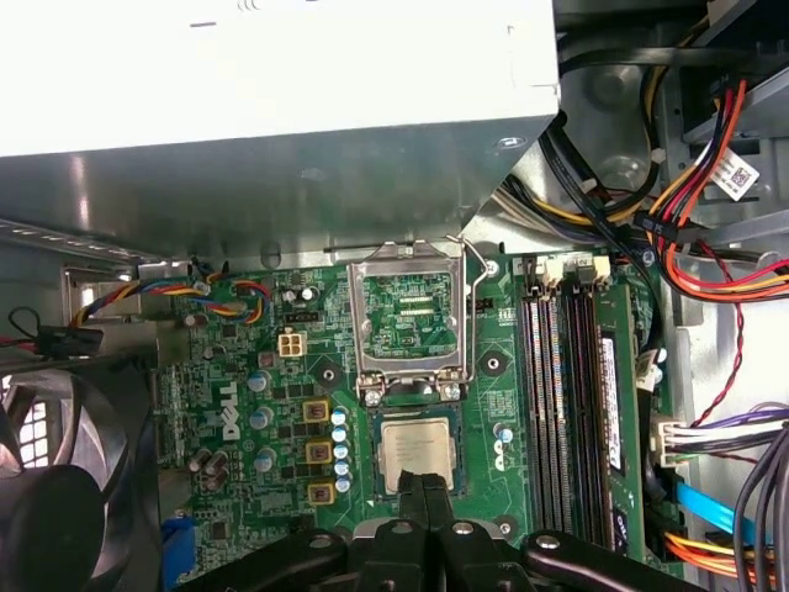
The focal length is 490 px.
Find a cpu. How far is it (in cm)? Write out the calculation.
Location: (416, 453)
Edge pixels: (378, 458), (453, 451)
Apparent size = √((453 - 378)² + (458 - 451)²) = 75 px
Real size ≈ 3.3 cm
Depth = focal length × real size / apparent size = 490 × 3.3 / 75 = 21.6 cm
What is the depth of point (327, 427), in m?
0.221
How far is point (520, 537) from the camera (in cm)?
22.0
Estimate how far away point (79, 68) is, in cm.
8.2
